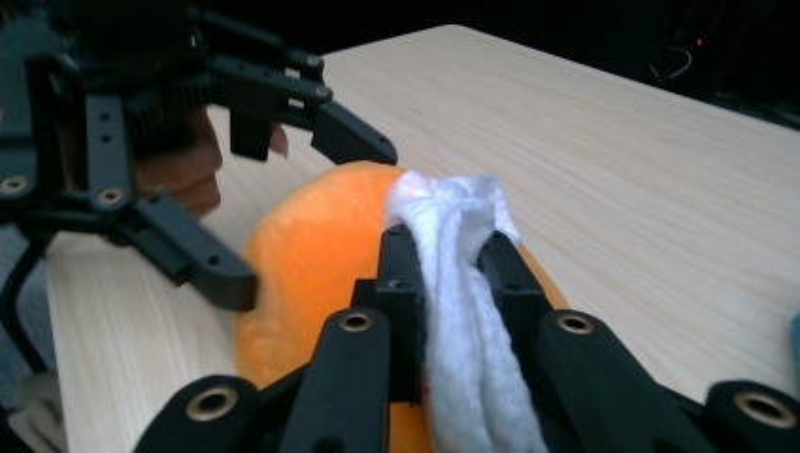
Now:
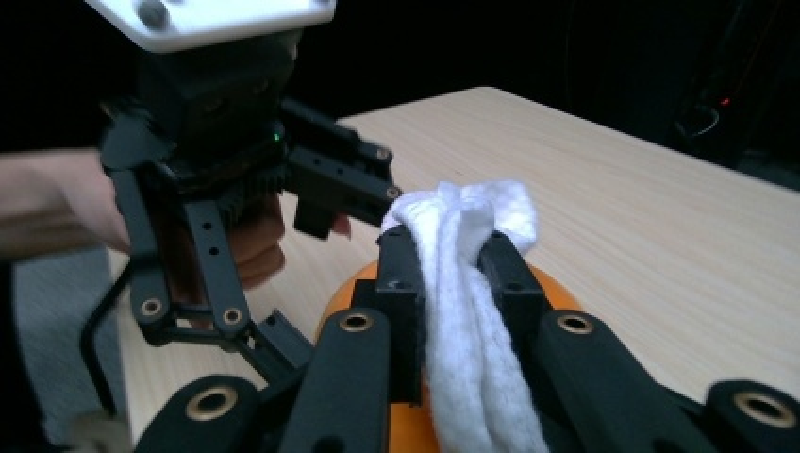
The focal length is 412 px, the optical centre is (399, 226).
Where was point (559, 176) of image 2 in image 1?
[523, 112]
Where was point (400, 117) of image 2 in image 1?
[360, 58]
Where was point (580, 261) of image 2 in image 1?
[540, 194]
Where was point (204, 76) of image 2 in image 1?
out of view
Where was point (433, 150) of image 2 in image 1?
[393, 90]
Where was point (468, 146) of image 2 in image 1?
[430, 85]
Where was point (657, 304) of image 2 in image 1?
[616, 233]
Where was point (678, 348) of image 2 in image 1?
[634, 274]
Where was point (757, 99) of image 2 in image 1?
[729, 38]
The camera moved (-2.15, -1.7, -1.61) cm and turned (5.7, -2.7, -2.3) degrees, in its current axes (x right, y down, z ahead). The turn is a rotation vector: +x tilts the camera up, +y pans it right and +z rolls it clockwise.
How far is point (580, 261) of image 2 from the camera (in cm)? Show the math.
Match in image 1: (540, 194)
Lens distortion: small
Without the rotation = (540, 194) rotated by (-5.7, 2.7, 2.3) degrees = (562, 241)
Parallax in y = 241 - 261 = -20 px
Pixels from centre = 241 - 226 = 15 px
Depth = (focal length × move down - pixels from centre × move ahead) / parallax = (412 × (-1.7) - 15 × (-1.61)) / (-20) = (-700.4 - (-24.15)) / (-20) = -676.25 / (-20) = 33.8 cm
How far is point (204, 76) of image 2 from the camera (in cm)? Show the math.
Match in image 1: out of view, so can't triangulate
Estimated depth ≈ 13.3 cm
